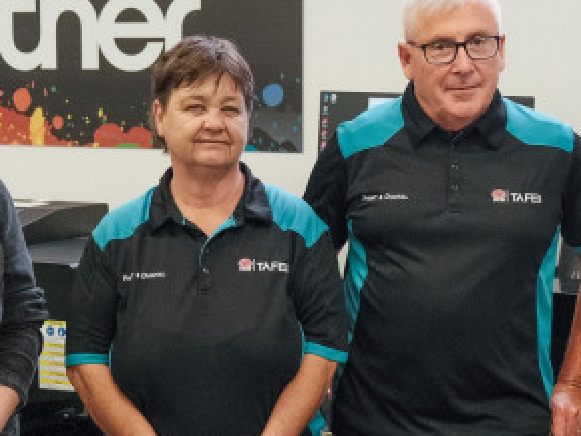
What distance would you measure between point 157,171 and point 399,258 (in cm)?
118

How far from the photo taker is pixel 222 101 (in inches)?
66.3

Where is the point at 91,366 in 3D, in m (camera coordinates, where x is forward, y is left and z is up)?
(1.73, 0.30, -0.22)

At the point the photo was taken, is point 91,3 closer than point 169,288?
No

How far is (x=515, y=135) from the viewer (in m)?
1.80

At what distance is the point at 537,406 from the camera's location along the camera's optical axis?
5.86 feet

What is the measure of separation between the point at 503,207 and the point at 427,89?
0.72ft

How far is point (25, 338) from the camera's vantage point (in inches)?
70.6

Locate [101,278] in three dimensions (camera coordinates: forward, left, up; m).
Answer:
(1.73, 0.28, -0.09)

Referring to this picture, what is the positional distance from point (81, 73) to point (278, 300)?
4.45ft

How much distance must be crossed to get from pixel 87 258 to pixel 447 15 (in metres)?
0.66

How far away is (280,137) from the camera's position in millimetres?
2694

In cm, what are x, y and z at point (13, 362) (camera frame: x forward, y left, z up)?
(176, 42, -22)

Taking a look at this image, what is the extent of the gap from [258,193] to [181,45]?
0.25 m

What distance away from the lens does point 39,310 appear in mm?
1817

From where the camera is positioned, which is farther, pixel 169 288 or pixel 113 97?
pixel 113 97

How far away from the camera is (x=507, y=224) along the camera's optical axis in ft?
5.72

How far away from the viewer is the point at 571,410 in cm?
182

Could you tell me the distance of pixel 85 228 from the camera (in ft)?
8.62

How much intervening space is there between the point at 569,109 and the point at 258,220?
999mm
